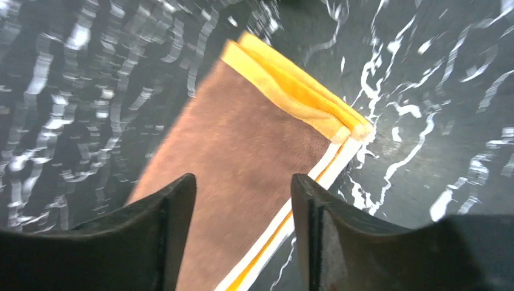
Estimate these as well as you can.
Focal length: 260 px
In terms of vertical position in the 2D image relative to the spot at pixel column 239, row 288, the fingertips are further up.
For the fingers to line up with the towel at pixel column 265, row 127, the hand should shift 16 millimeters right.
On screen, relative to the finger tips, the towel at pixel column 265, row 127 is higher.
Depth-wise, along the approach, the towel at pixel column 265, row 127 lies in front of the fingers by 71 millimeters.
